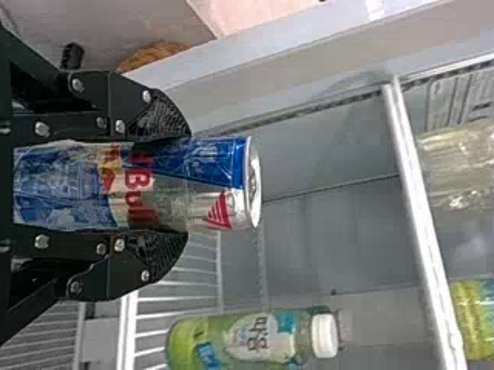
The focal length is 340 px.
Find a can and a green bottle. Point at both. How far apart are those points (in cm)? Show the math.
Can: at (178, 184), depth ≈ 15.3 cm
Green bottle: at (275, 336), depth ≈ 32.2 cm
Difference across the image ≈ 15.2 cm
Depth difference = 32.2 - 15.3 = 16.9 cm
Distance = √(difference across the image² + depth difference²) = √(15.2² + 16.9²) = 22.7 cm
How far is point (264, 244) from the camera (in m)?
0.67
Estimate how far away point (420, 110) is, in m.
0.39
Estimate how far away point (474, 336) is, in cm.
26.3
